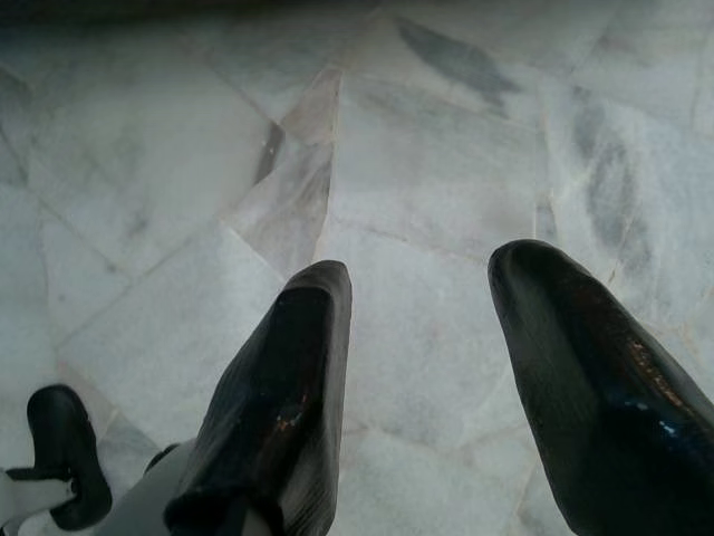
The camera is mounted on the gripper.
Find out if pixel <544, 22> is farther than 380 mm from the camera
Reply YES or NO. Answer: YES
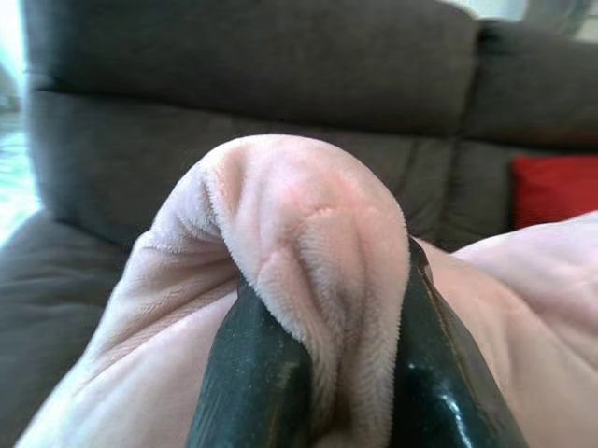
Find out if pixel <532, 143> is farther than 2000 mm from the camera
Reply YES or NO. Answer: NO
